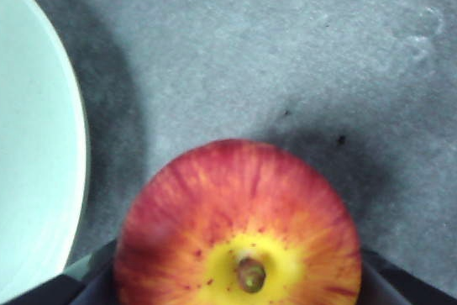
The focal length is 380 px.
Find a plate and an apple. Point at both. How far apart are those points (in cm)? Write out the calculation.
Plate: at (24, 136), depth ≈ 17.5 cm
Apple: at (239, 244), depth ≈ 8.9 cm
Gap in the image plane ≈ 10.3 cm
Depth gap = 17.5 − 8.9 = 8.6 cm
Distance = √(gap in the image plane² + depth gap²) = √(10.3² + 8.6²) = 13.4 cm
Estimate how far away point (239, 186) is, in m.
0.09
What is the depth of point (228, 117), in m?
0.16
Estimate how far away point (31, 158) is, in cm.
17.3
